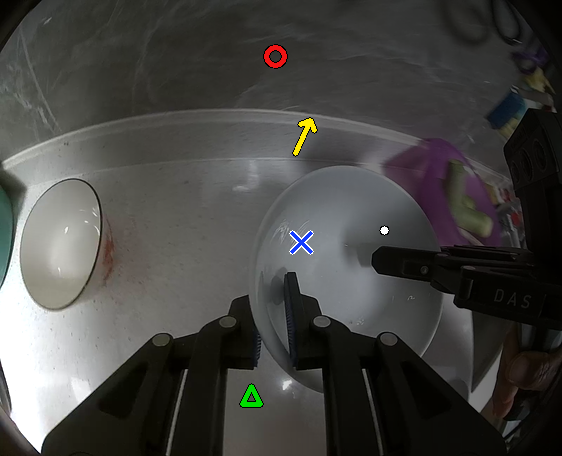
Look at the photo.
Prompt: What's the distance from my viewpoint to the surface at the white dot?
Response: 14.4 cm

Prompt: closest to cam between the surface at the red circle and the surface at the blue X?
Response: the surface at the blue X

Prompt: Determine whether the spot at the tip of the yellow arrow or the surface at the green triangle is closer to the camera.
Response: the surface at the green triangle

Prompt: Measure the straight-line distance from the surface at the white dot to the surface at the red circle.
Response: 18.9 cm

